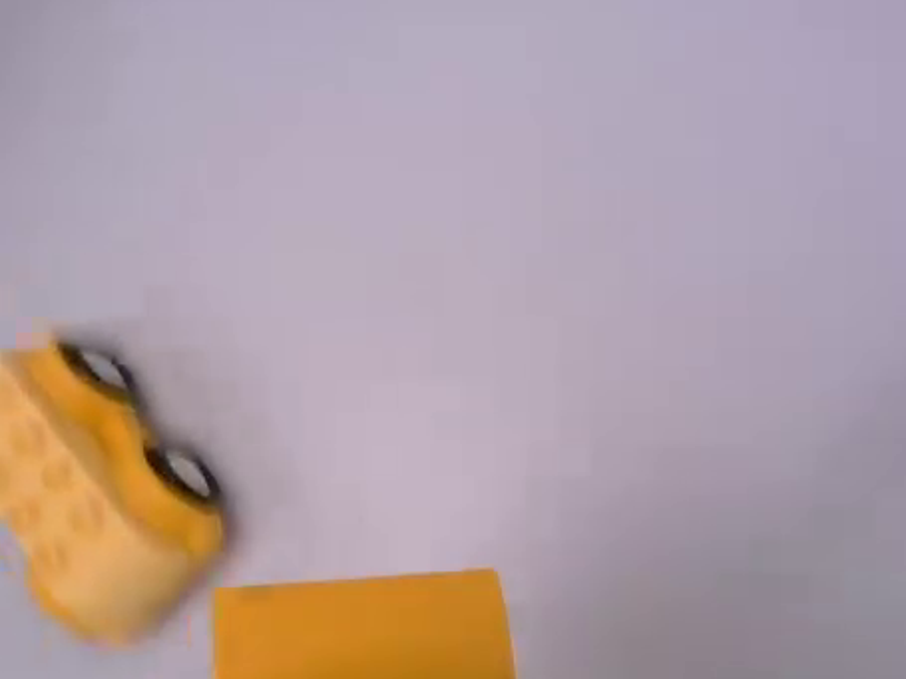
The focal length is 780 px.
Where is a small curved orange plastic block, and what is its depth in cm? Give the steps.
Location: (44, 449)
Edges: (16, 536), (146, 431)
Span in the image = sqrt((146 - 16)^2 + (536 - 431)^2) = 167 px
True span: about 4.8 cm
Distance = focal length * true span / span in the image = 780 * 4.8 / 167 = 22.4 cm
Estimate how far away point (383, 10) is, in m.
0.250
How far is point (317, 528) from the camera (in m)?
0.237
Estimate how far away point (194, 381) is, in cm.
26.0
